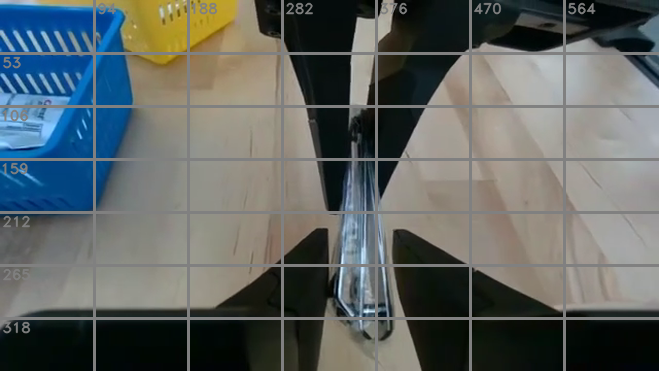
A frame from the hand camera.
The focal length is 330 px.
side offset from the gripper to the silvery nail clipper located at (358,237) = 2 millimeters left
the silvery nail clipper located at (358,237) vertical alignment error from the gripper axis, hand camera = 6 millimeters up
